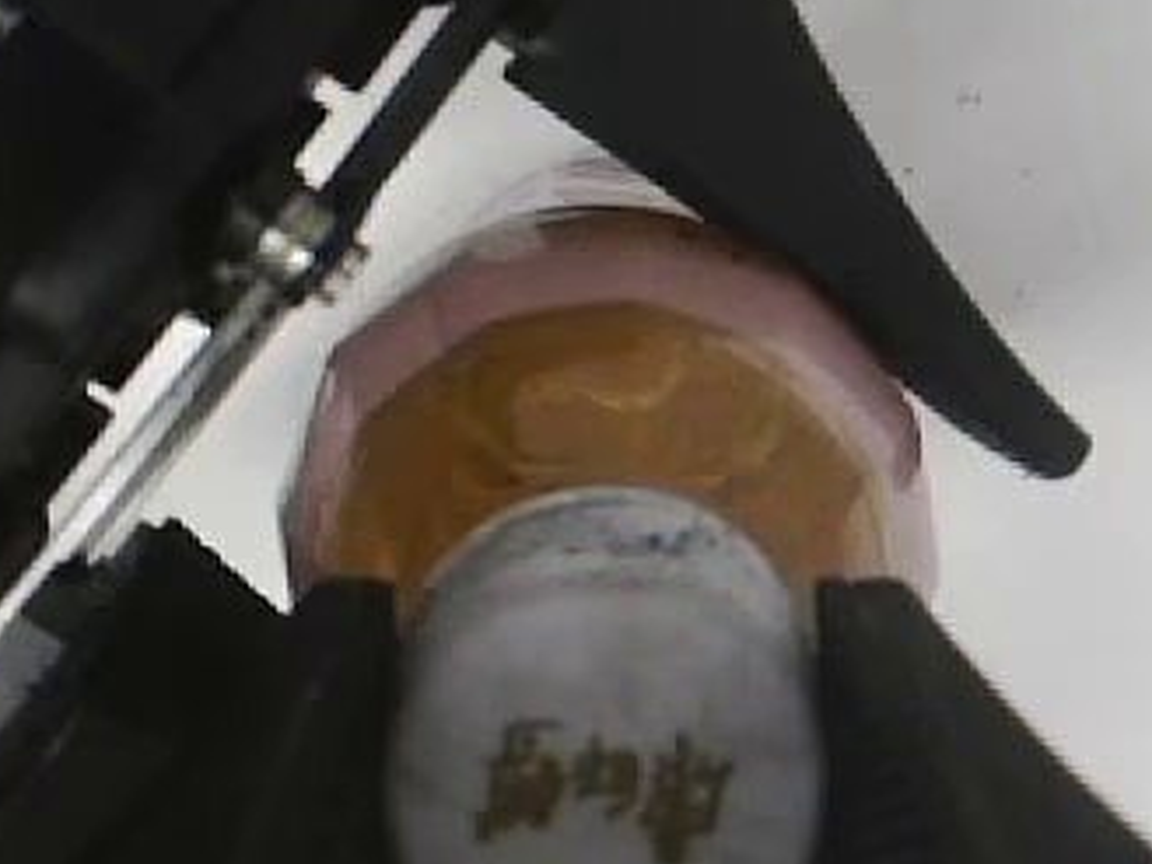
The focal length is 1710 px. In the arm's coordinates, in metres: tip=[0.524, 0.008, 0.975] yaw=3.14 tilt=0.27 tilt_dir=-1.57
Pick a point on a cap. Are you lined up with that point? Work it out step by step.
Cap: at (597, 781)
Spot straight below the gripper: (612, 715)
Offset right in the picture ≈ -0.001 m
Offset up in the picture ≈ 0.002 m
Picture right, in the arm's axes = (cos(yaw), sin(yaw)) = (cos(3.14), sin(3.14)) = (-1.000, 0.002)
Picture up, in the arm's axes = (-sin(yaw), cos(yaw)) = (-0.002, -1.000)
Move = offset right × picture right + offset up × picture up = -0.001 × (-1.000, 0.002) + 0.002 × (-0.002, -1.000) = (0.001, -0.002) m
Target = tip + move = (0.524, 0.008) + (0.001, -0.002) = (0.525, 0.006) m
Distance to move = √(0.001² + (-0.002)²) = 0.002 m
Lined up (within 0.02 m)? 0.002 < 0.02, so yes
